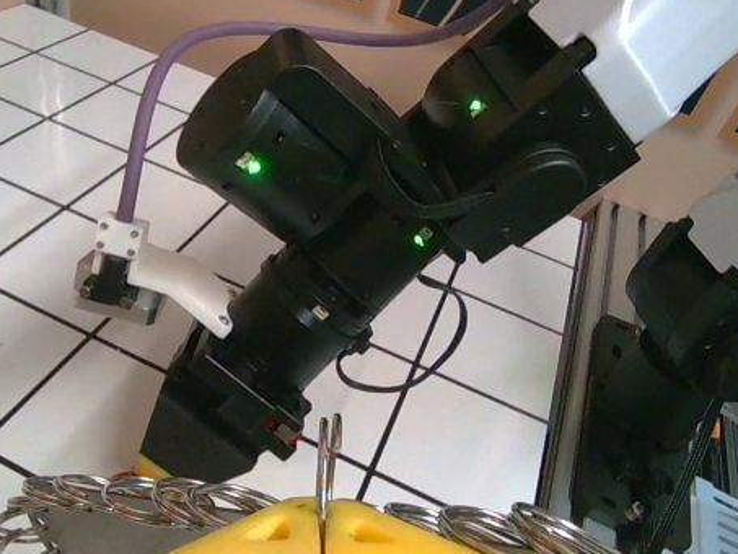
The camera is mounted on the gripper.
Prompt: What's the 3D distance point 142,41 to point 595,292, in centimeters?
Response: It's about 61.7 cm.

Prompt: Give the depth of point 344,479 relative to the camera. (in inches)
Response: I'd estimate 14.8 in.

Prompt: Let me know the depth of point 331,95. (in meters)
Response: Somewhere near 0.226 m.

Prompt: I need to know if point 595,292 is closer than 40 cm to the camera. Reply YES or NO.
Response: NO

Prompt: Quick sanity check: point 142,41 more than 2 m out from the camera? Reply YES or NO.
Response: NO

